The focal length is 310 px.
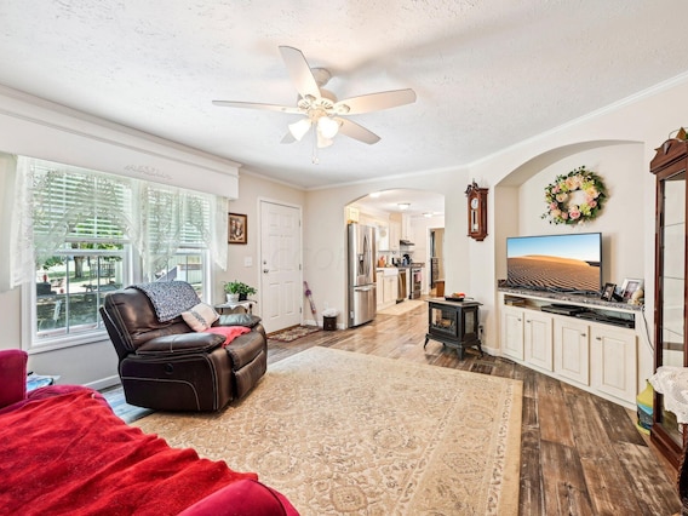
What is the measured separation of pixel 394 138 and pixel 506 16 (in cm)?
165

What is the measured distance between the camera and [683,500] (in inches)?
56.9

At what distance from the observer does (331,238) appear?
209 inches

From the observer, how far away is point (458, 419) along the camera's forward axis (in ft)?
7.47

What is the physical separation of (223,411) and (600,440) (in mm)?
2664

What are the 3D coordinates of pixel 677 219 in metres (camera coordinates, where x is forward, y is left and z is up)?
(1.86, -2.03, 0.23)

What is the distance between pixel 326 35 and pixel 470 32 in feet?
2.57

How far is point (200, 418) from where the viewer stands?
2.34 meters

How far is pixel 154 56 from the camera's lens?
6.15 ft

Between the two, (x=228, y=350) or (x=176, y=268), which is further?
(x=176, y=268)

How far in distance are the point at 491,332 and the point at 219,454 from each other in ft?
10.4

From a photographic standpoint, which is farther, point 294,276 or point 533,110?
point 294,276

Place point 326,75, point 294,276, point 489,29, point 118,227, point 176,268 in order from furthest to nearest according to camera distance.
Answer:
point 294,276
point 176,268
point 118,227
point 326,75
point 489,29

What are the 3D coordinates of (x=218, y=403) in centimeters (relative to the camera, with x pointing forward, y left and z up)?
(231, 93, -109)

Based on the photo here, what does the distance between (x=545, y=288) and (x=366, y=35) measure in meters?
2.99

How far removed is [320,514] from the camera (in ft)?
4.83

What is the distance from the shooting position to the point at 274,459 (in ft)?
6.13

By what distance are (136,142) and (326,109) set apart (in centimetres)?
213

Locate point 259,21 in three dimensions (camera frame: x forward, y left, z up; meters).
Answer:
(1.60, 0.43, 1.22)

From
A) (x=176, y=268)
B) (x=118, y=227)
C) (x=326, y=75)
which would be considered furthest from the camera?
(x=176, y=268)

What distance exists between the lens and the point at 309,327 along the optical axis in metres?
5.27

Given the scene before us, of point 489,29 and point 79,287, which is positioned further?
point 79,287

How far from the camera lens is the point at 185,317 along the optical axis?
9.35ft
